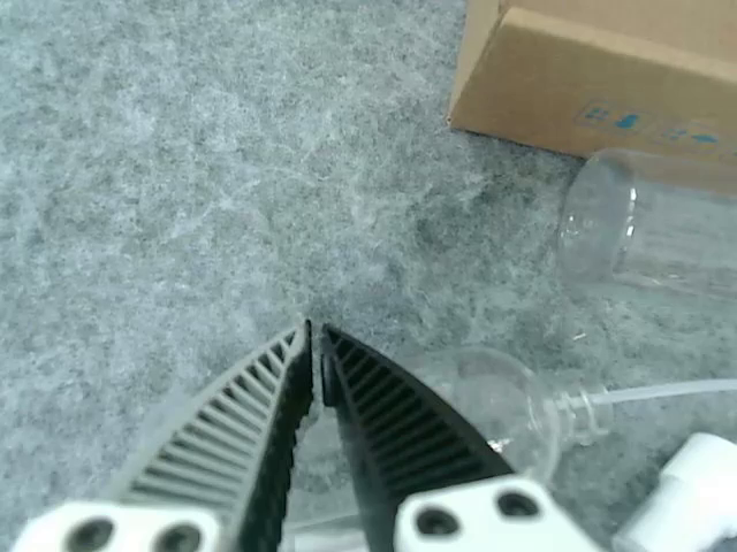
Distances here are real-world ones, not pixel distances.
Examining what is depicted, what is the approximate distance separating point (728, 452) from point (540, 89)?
117mm

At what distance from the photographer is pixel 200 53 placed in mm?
171

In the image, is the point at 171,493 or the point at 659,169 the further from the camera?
the point at 659,169

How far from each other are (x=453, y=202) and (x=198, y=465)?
111mm

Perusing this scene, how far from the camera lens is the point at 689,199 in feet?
0.508

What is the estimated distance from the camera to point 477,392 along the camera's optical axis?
15.4 cm

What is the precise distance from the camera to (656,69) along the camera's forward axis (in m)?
0.151

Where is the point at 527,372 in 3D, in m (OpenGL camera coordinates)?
(0.049, -0.028, -0.156)

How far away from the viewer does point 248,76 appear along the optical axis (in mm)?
171

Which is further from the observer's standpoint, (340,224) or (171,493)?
(340,224)

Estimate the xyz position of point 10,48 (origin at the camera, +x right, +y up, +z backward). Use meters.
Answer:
(-0.114, 0.075, -0.166)

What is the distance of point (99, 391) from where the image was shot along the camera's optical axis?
0.151 m

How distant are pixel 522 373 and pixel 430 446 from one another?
0.071m

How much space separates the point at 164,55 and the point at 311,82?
4.9 cm

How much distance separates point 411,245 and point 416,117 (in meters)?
0.043

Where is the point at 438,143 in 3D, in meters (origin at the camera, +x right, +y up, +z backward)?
(0.023, 0.045, -0.170)

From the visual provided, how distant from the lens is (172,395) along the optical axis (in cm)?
15.2

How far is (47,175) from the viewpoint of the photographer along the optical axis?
0.161m

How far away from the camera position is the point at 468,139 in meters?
0.171

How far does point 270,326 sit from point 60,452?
68mm
